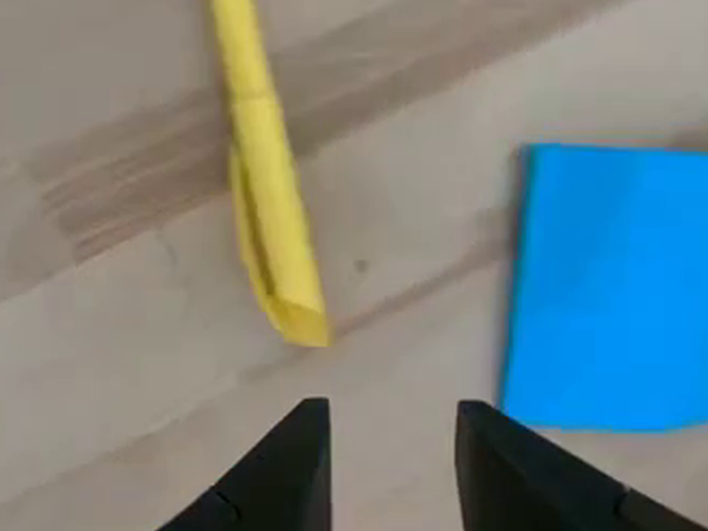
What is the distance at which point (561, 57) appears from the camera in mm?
183

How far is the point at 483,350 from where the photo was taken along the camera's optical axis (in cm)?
19.2

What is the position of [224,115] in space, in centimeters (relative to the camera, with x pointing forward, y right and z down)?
(16.8, -3.1, -3.5)

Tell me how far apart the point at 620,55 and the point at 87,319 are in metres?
0.151

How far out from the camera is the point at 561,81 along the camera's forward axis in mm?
184

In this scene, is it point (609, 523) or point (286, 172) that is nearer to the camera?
point (609, 523)

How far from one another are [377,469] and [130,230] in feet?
0.301

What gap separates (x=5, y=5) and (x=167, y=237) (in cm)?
6.2

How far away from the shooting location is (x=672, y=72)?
19.0 centimetres

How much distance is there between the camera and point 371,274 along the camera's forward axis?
181mm

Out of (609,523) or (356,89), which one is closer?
(609,523)

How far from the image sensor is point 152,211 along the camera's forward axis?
16.8 centimetres

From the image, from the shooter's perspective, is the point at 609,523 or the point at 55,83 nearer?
the point at 609,523

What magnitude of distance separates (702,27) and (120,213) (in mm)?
157

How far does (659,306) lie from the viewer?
19.0cm

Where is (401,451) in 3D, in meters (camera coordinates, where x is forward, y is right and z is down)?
(0.191, 0.013, 0.052)

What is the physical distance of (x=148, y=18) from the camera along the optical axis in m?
0.161
